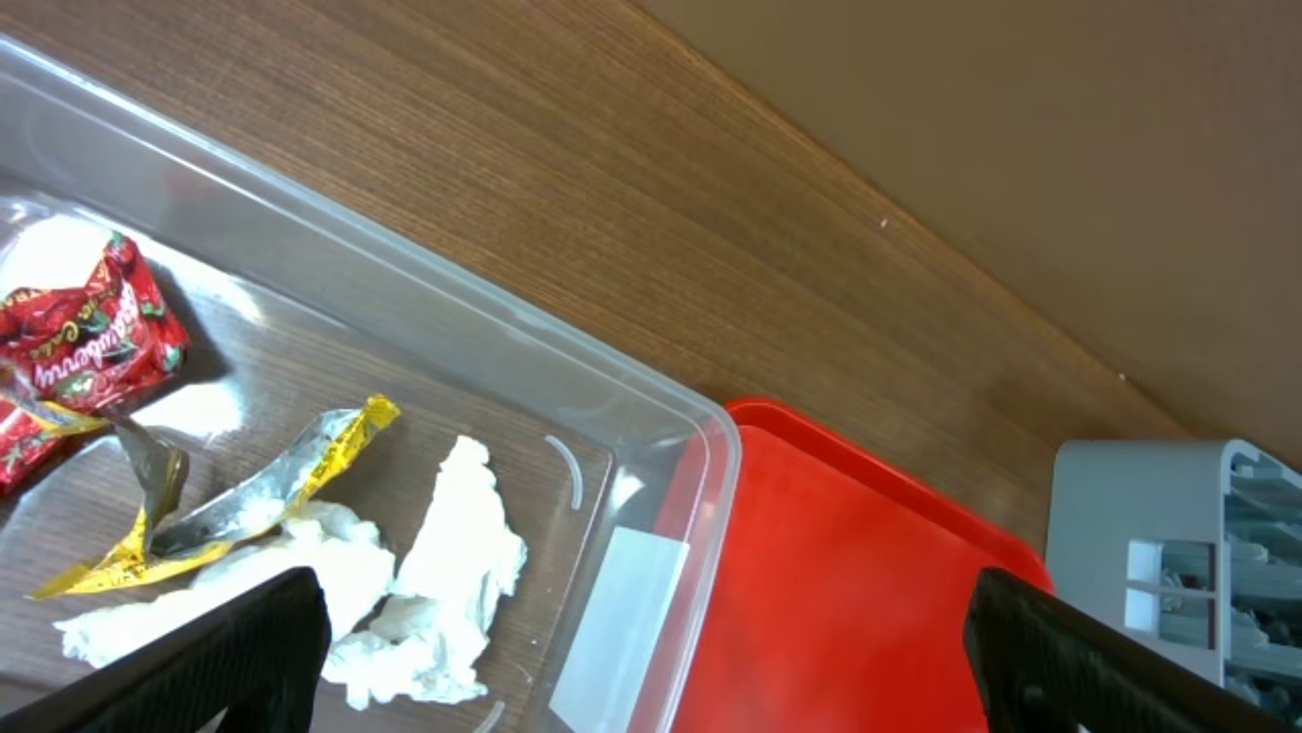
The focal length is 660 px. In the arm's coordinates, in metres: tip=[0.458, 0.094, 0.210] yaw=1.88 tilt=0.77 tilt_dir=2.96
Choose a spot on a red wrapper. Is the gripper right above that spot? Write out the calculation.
Red wrapper: pixel (84, 334)
Going straight down, the gripper lands at: (446, 539)
Offset right in the picture ≈ -0.132 m
Offset up in the picture ≈ 0.071 m
Picture right, in the arm's axes = (cos(yaw), sin(yaw)) = (cos(1.88), sin(1.88)) = (-0.304, 0.953)
Picture up, in the arm's axes = (-sin(yaw), cos(yaw)) = (-0.953, -0.304)
Move = offset right × picture right + offset up × picture up = -0.132 × (-0.304, 0.953) + 0.071 × (-0.953, -0.304) = (-0.028, -0.147) m
New position = tip + move = (0.458, 0.094) + (-0.028, -0.147) = (0.430, -0.053) m
Distance to move = √((-0.028)² + (-0.147)²) = 0.150 m
Lined up (within 0.02 m)? 0.150 ≥ 0.02, so no
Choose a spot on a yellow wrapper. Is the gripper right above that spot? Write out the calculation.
Yellow wrapper: pixel (267, 479)
Going straight down, the gripper lands at: (446, 539)
Offset right in the picture ≈ -0.067 m
Offset up in the picture ≈ 0.023 m
Picture right, in the arm's axes = (cos(yaw), sin(yaw)) = (cos(1.88), sin(1.88)) = (-0.304, 0.953)
Picture up, in the arm's axes = (-sin(yaw), cos(yaw)) = (-0.953, -0.304)
Move = offset right × picture right + offset up × picture up = -0.067 × (-0.304, 0.953) + 0.023 × (-0.953, -0.304) = (-0.002, -0.071) m
New position = tip + move = (0.458, 0.094) + (-0.002, -0.071) = (0.456, 0.023) m
Distance to move = √((-0.002)² + (-0.071)²) = 0.071 m
Lined up (within 0.02 m)? 0.071 ≥ 0.02, so no
